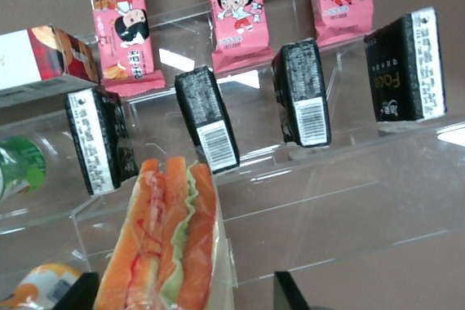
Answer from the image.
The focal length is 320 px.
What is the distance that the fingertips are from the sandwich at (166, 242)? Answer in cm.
2.3cm
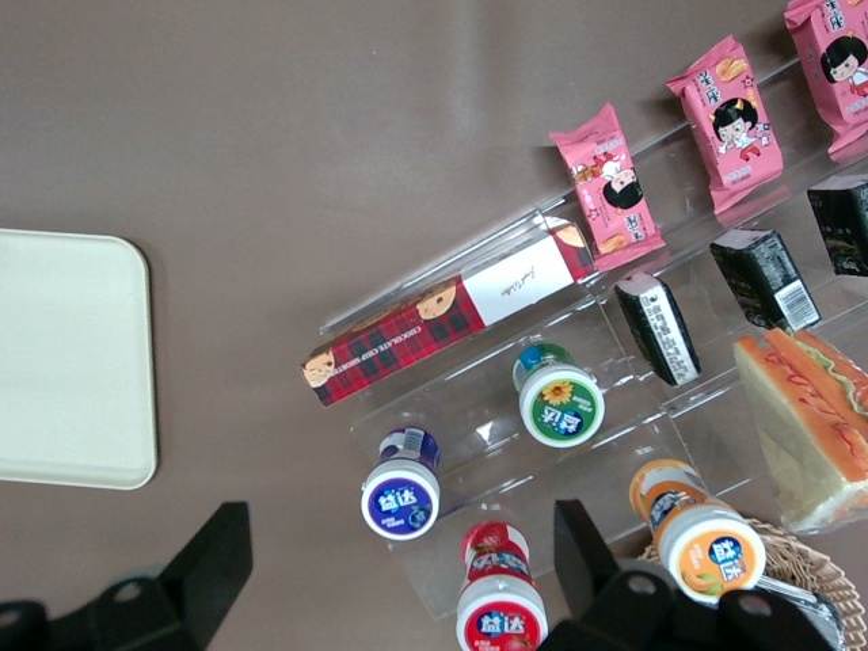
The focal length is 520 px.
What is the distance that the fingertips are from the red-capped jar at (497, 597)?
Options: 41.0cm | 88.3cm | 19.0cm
19.0cm
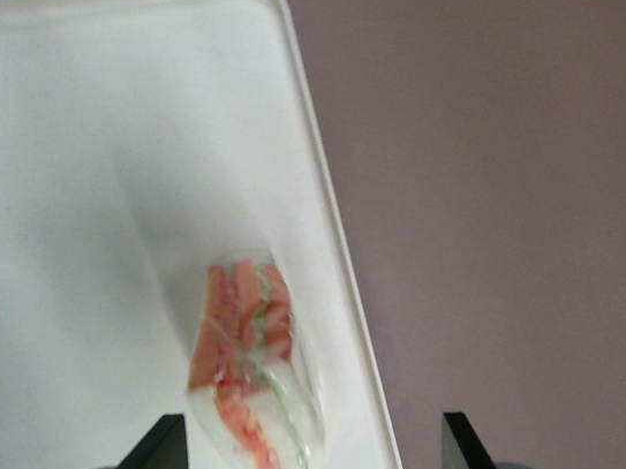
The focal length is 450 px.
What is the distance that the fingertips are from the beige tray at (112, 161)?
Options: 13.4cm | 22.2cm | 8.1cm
22.2cm
